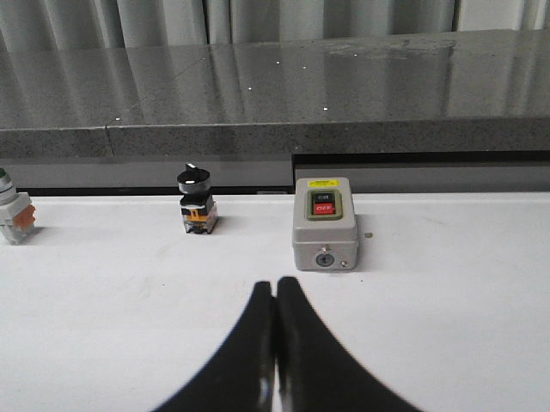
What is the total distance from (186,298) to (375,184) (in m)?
0.268

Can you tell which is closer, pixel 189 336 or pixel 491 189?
pixel 189 336

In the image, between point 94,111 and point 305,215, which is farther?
point 94,111

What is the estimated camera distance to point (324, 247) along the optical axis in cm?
37.6

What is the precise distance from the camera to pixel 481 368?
0.291m

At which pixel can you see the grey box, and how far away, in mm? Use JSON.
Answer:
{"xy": [325, 224], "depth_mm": 373}

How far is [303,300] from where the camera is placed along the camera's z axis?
99 mm

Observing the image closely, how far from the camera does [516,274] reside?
37.4 cm

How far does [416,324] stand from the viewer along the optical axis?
1.082 feet

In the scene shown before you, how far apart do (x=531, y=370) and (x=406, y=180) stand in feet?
0.859

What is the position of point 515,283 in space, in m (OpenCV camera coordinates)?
(0.207, 0.075, 0.363)

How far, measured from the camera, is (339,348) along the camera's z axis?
0.259 feet

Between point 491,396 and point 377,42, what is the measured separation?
0.789m

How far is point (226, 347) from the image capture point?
79 mm

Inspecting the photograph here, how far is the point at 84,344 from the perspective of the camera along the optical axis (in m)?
0.335

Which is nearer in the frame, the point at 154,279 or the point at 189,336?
the point at 189,336

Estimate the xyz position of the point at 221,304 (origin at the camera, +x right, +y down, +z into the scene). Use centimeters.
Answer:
(-4.4, 9.4, 36.6)
